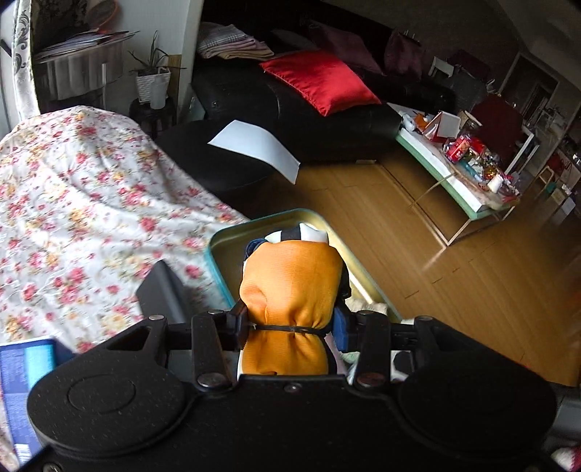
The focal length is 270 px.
<question>Of the point at x=291, y=198 and the point at x=410, y=145, which sits deeper in the scene?</question>
<answer>The point at x=410, y=145</answer>
<question>what depth is the point at x=414, y=77 at</question>
<answer>220.7 centimetres</answer>
<question>Is it the point at x=97, y=329 or the point at x=437, y=243 that's farther from the camera?</question>
<answer>The point at x=437, y=243</answer>
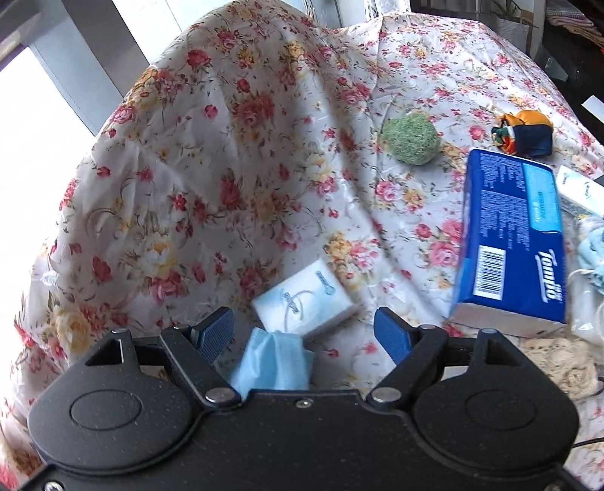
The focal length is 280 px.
<question>Of the point at x=200, y=177 and the point at x=251, y=256, which sits deeper in the scene?</question>
<answer>The point at x=251, y=256</answer>
<question>what depth is the point at x=133, y=196 at</question>
<answer>15.6 centimetres</answer>
<question>Is it the point at x=304, y=443 or the point at x=454, y=231 that's farther from the camera?</question>
<answer>The point at x=454, y=231</answer>
